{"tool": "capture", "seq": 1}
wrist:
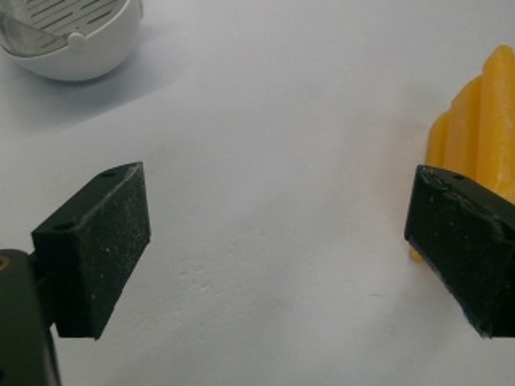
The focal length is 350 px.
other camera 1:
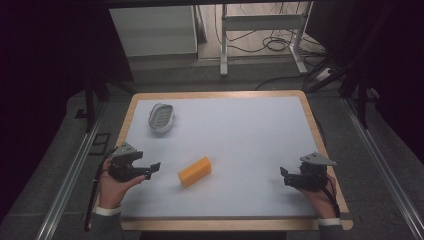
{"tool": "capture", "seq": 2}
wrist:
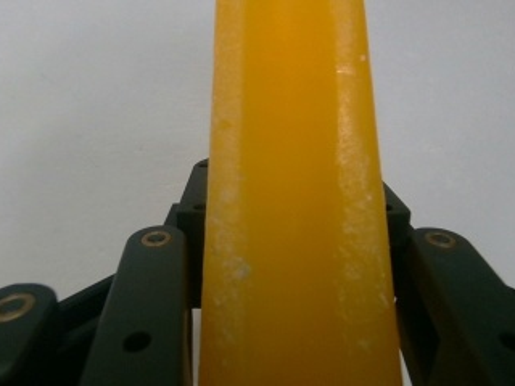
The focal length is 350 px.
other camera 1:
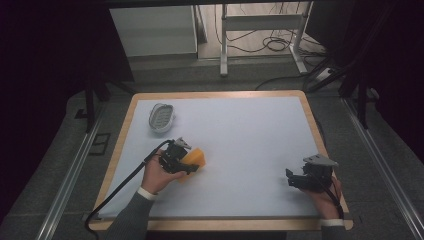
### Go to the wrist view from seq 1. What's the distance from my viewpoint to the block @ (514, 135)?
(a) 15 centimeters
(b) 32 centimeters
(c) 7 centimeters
(a) 15 centimeters

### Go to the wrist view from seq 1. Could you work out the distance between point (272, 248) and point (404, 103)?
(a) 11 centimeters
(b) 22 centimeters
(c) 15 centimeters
(c) 15 centimeters

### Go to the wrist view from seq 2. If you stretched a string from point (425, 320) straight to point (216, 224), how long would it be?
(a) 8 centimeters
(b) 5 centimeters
(b) 5 centimeters

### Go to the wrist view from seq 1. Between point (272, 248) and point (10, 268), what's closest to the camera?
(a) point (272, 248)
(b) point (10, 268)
(b) point (10, 268)

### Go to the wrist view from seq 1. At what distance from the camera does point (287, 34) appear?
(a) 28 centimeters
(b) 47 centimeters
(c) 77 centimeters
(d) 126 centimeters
(a) 28 centimeters

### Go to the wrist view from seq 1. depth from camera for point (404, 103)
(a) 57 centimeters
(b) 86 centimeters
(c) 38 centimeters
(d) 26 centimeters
(d) 26 centimeters

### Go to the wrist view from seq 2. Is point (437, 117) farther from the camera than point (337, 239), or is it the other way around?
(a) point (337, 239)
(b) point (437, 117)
(b) point (437, 117)

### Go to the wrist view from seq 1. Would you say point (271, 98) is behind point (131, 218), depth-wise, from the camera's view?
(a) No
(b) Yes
(b) Yes

